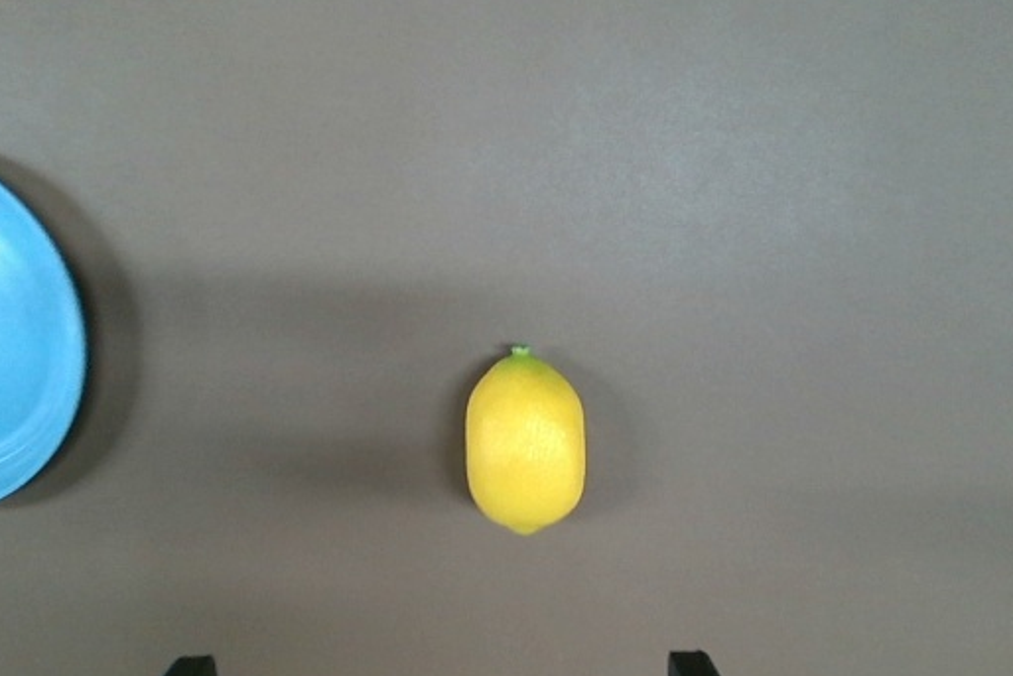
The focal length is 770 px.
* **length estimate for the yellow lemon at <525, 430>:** 3.6 inches
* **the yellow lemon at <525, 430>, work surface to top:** 2.3 inches
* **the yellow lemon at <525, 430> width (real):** 2.2 inches
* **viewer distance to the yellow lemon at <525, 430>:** 13.9 inches
